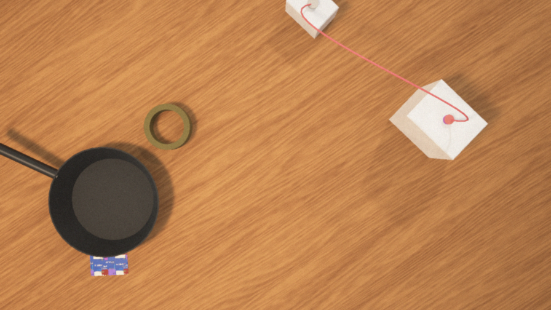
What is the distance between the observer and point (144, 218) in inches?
30.92

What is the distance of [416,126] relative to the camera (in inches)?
26.61

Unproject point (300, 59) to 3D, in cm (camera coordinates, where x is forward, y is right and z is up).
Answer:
(77.6, 5.6, 21.3)

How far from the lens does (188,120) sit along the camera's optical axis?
757 mm

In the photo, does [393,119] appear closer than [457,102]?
No

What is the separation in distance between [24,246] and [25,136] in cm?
25.3

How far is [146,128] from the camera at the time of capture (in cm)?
75.9

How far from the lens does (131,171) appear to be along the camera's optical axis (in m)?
0.782

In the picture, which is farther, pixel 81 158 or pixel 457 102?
pixel 81 158

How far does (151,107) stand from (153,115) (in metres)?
0.033

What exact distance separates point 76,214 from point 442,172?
0.837 meters

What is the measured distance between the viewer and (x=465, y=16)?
2.527 feet

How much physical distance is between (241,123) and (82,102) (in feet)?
1.194

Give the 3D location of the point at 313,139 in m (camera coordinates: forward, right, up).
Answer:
(0.781, 0.087, 0.034)

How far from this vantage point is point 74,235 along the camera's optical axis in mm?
764

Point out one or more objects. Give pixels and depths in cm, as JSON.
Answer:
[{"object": "card", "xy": [109, 265], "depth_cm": 79.2}, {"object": "pan", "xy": [98, 199], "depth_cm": 78.4}]

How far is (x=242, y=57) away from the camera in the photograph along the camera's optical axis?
776 mm
